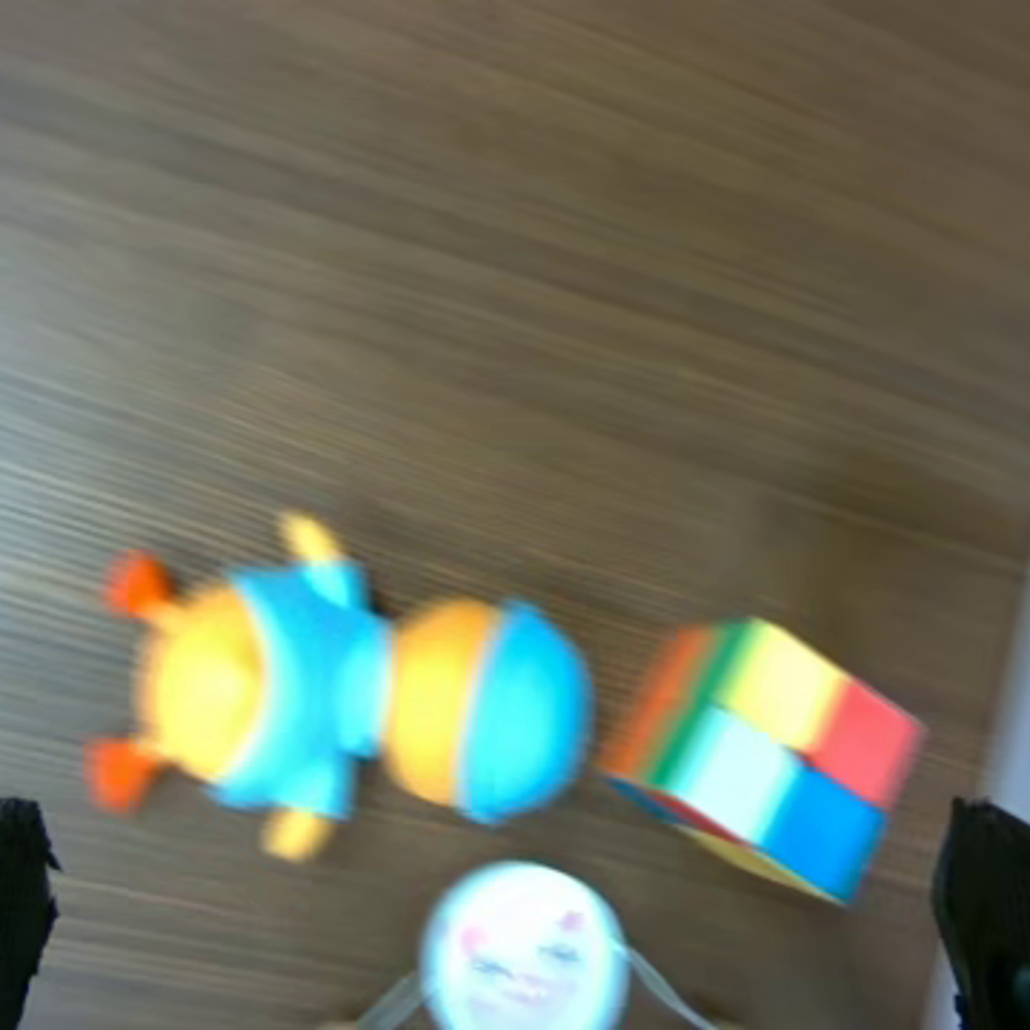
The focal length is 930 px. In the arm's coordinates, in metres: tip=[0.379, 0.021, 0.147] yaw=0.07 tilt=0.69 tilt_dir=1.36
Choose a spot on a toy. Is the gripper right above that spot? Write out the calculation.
Toy: at (339, 696)
Where the gripper would land: (365, 765)
Error right in the picture ≈ -0.008 m
Error up in the picture ≈ 0.017 m
Picture right, in the arm's axes = (cos(yaw), sin(yaw)) = (cos(0.07), sin(0.07)) = (0.998, 0.070)
Picture up, in the arm's axes = (-sin(yaw), cos(yaw)) = (-0.070, 0.998)
Move = error right × picture right + error up × picture up = -0.008 × (0.998, 0.070) + 0.017 × (-0.070, 0.998) = (-0.009, 0.016) m
New position = tip + move = (0.379, 0.021) + (-0.009, 0.016) = (0.370, 0.037) m
Distance to move = √((-0.009)² + 0.016²) = 0.018 m
Lined up (within 0.02 m)? 0.018 < 0.02, so yes
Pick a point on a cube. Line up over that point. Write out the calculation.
Cube: at (768, 756)
Where the gripper would land: (365, 765)
Error right in the picture ≈ 0.094 m
Error up in the picture ≈ 0.002 m
Picture right, in the arm's axes = (cos(yaw), sin(yaw)) = (cos(0.07), sin(0.07)) = (0.998, 0.070)
Picture up, in the arm's axes = (-sin(yaw), cos(yaw)) = (-0.070, 0.998)
Move = error right × picture right + error up × picture up = 0.094 × (0.998, 0.070) + 0.002 × (-0.070, 0.998) = (0.094, 0.009) m
New position = tip + move = (0.379, 0.021) + (0.094, 0.009) = (0.473, 0.030) m
Distance to move = √(0.094² + 0.009²) = 0.094 m
Lined up to begin with (within 0.02 m)? 0.094 ≥ 0.02, so no
